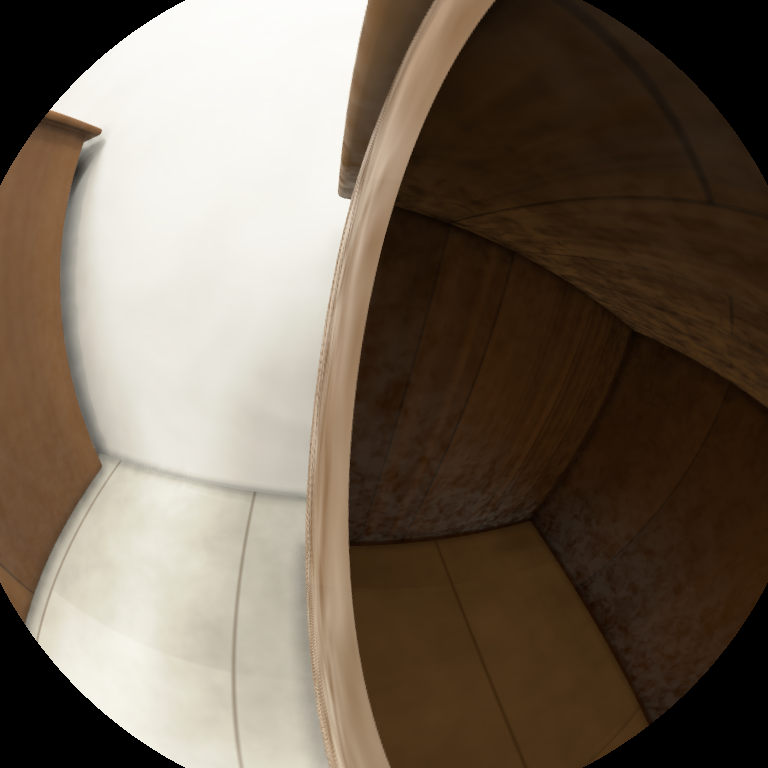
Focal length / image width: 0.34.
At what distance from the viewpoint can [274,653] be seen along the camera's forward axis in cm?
26.8

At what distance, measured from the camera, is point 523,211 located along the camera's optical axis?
0.567ft

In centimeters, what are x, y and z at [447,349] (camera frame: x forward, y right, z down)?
(38.6, 9.6, -5.2)

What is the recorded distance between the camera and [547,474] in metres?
0.623

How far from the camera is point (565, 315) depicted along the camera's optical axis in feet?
1.313

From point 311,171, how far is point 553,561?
1172mm

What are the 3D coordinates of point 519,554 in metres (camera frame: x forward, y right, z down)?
(0.595, 0.409, 0.515)

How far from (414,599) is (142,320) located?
2.857 ft

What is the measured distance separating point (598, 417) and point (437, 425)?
536mm

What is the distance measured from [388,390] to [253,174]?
46.6 cm

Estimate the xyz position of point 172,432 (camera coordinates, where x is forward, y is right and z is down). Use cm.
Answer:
(50.8, -54.4, 12.5)

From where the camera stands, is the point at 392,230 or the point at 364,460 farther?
the point at 364,460

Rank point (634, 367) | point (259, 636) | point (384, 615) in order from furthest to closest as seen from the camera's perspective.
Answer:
point (634, 367), point (384, 615), point (259, 636)

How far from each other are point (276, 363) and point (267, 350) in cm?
3.3

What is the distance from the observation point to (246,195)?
33.9 centimetres

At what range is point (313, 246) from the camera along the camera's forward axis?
41.2 cm

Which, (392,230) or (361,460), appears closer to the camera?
(392,230)

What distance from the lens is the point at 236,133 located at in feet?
0.880

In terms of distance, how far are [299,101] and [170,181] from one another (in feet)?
0.965

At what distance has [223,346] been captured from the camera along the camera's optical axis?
17.91 inches

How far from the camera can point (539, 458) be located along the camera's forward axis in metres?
0.572

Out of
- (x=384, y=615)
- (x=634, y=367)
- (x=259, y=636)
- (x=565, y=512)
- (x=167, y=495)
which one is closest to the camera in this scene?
(x=259, y=636)
